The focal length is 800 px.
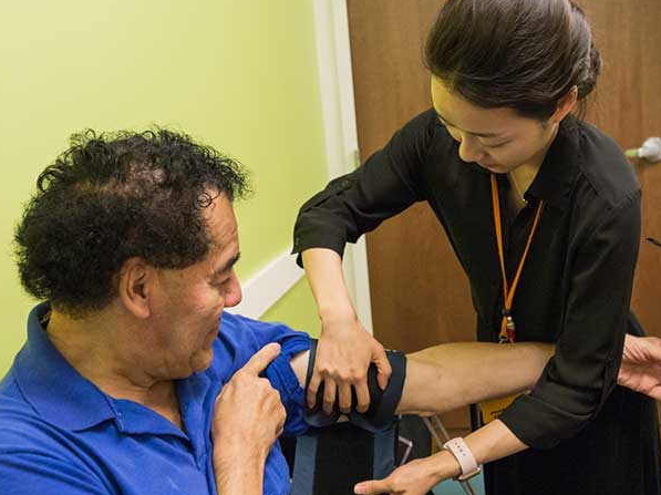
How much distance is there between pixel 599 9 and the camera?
2.84 metres

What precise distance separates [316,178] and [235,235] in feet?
6.14

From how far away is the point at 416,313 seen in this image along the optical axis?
10.5ft

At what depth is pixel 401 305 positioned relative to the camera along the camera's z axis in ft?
10.5

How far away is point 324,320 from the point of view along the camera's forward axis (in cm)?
128

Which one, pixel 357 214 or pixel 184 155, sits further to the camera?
pixel 357 214

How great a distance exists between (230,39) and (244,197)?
101cm

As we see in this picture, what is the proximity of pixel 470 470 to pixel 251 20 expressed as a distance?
1.46 metres

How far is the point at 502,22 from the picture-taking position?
1.02 metres

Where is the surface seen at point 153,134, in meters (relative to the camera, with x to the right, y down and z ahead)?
(-0.23, -0.14, 1.03)

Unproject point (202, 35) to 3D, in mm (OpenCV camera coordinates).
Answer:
(-292, -480, 1843)

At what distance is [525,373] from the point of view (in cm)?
135

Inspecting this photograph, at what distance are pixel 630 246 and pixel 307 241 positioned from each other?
53 cm

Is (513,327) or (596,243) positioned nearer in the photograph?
(596,243)

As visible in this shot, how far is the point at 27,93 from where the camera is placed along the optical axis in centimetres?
115

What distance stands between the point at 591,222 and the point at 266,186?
124 cm

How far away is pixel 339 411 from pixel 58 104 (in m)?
0.65

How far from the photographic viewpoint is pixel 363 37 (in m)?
3.03

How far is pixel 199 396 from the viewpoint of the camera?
1119 millimetres

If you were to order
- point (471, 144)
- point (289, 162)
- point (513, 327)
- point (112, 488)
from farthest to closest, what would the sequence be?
point (289, 162) → point (513, 327) → point (471, 144) → point (112, 488)

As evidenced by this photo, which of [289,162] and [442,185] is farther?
[289,162]

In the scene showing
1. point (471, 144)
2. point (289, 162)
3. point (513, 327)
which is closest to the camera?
point (471, 144)

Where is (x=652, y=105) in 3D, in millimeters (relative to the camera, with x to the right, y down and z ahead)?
(1159, -510, 2874)
